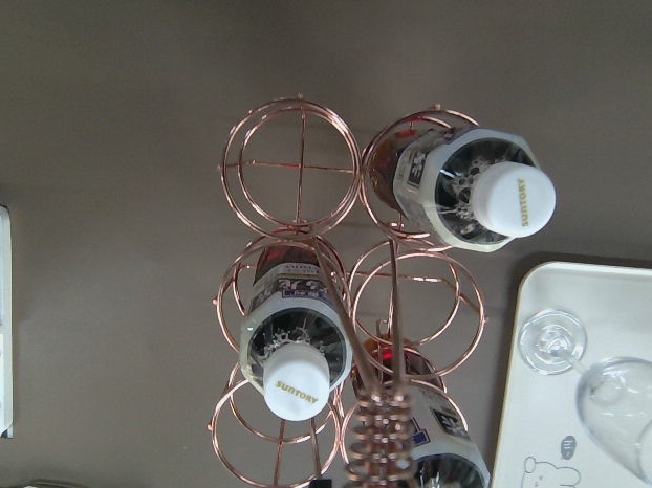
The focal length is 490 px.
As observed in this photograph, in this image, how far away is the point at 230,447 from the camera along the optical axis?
0.579 metres

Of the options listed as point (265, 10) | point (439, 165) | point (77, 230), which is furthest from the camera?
point (77, 230)

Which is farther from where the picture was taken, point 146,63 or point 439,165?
point 146,63

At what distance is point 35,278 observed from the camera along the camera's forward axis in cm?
54.1

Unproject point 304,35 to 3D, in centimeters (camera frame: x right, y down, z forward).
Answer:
(-2.1, -20.6, 48.1)

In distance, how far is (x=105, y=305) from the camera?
21.49 inches

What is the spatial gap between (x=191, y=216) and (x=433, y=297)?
277 millimetres

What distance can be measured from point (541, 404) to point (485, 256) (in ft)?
0.620

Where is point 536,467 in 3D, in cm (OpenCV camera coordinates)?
(24.7, 26.4, 57.0)

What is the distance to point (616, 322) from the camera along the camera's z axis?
53.2 cm

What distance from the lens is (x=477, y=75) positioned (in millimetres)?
485

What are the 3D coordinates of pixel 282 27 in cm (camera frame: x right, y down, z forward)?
(-4.3, -21.3, 48.0)

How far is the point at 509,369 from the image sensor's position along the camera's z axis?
1.771 ft

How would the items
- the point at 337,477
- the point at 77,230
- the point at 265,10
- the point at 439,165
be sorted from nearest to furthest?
the point at 439,165 → the point at 265,10 → the point at 77,230 → the point at 337,477

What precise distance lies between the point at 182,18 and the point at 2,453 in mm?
550

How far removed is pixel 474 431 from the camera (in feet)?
1.849

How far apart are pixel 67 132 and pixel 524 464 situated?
2.065 ft

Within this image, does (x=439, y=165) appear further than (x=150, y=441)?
No

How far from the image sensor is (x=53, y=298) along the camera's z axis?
1.790 ft

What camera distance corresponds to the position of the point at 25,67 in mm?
494

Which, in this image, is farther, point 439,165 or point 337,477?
point 337,477

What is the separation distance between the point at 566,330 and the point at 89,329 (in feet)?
1.748

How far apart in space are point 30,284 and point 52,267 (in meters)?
0.034
